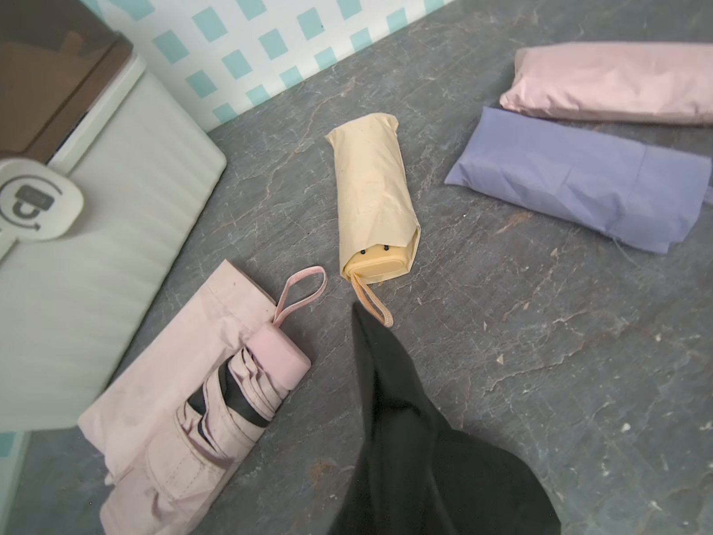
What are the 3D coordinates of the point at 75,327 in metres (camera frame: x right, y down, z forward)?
(-0.243, 0.049, 0.290)

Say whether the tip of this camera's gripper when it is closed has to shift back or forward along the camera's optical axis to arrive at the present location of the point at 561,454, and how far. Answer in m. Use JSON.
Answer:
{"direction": "forward", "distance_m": 0.076}

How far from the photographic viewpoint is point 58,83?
25.7 centimetres

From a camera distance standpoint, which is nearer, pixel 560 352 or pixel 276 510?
pixel 560 352

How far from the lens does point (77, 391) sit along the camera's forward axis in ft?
0.994

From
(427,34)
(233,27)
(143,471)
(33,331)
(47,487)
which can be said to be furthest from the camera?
(233,27)

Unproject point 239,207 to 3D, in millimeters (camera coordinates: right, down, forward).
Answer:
(-137, -68, 373)

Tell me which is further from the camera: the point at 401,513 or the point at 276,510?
the point at 276,510

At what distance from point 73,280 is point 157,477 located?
175 mm

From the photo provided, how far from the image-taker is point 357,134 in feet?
0.944

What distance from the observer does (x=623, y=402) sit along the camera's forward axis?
0.169 meters

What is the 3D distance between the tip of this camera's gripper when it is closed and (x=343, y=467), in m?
0.148

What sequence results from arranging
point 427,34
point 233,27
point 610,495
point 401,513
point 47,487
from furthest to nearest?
point 233,27
point 427,34
point 47,487
point 610,495
point 401,513

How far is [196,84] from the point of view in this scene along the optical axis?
45.7cm

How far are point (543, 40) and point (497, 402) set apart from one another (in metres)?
0.361

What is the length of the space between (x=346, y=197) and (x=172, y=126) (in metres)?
0.216

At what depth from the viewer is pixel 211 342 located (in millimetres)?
267

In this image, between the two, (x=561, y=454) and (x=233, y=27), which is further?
(x=233, y=27)

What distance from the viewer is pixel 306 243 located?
0.313 metres

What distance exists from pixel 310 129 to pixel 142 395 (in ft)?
1.021

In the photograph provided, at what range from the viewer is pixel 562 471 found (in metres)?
0.169

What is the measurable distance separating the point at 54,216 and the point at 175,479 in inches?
8.01

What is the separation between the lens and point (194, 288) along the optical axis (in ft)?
1.129

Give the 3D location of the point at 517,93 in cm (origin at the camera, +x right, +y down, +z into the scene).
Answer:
(14.5, -14.6, 25.1)

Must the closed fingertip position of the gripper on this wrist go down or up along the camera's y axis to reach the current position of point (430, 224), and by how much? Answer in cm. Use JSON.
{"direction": "up", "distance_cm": 8.5}

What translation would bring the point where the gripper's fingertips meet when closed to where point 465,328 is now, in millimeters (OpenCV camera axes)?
(74, -5, 125)

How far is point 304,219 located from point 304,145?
0.352 ft
